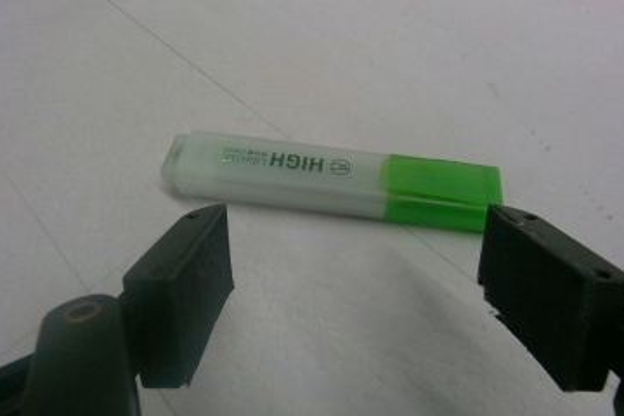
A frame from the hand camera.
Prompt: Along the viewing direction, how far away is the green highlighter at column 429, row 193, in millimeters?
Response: 131

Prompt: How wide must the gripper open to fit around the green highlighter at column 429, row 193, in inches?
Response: 0.9

